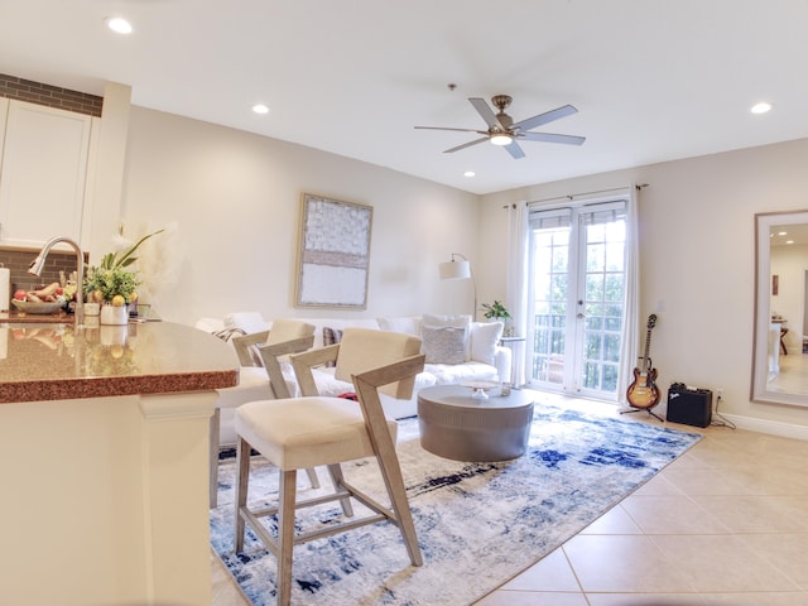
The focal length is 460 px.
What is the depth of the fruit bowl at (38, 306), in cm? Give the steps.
Edge pixels: (10, 305), (65, 306)
True size ≈ 35.4 cm
Size in pixels = √((65 - 10)² + (306 - 305)²) = 55 px
Distance from the camera = focal length · true size / size in pixels = 460 · 35.4 / 55 = 296.1 cm
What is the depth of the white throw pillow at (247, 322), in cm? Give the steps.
Edge pixels: (225, 322), (268, 323)
True size ≈ 37.1 cm
Size in pixels = √((268 - 225)² + (323 - 322)²) = 43 px
Distance from the camera = focal length · true size / size in pixels = 460 · 37.1 / 43 = 396.9 cm
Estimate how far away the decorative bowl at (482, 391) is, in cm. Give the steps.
Edge pixels: (460, 384), (499, 386)
True size ≈ 29.1 cm
Size in pixels = √((499 - 460)² + (386 - 384)²) = 39 px
Distance from the camera = focal length · true size / size in pixels = 460 · 29.1 / 39 = 343.2 cm
